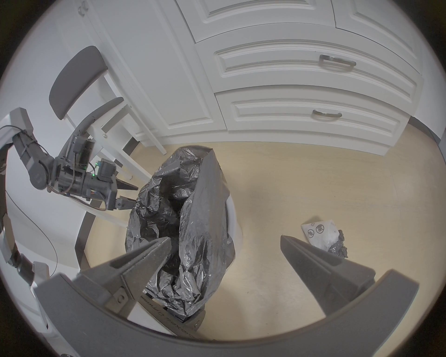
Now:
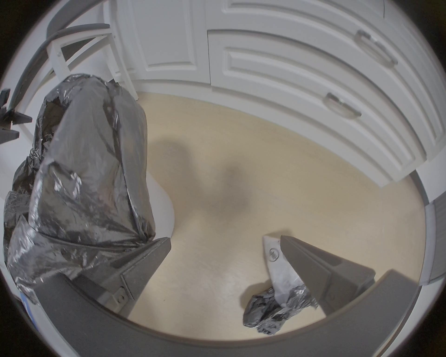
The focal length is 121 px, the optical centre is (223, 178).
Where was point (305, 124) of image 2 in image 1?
[305, 136]
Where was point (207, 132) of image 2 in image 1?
[238, 167]
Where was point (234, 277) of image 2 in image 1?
hidden
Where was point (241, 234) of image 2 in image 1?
[286, 228]
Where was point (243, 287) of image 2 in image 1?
hidden
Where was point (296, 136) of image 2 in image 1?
[301, 146]
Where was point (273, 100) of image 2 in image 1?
[276, 128]
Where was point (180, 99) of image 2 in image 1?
[204, 145]
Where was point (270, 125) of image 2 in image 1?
[280, 145]
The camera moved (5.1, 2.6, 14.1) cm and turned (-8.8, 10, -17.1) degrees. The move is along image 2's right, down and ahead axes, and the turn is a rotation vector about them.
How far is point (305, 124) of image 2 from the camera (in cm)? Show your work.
In image 1: (305, 136)
Lens distortion: too large to triangulate
Estimated depth ≈ 31.5 cm
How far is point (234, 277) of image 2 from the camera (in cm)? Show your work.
In image 1: hidden, so can't triangulate
Estimated depth ≈ 19.4 cm
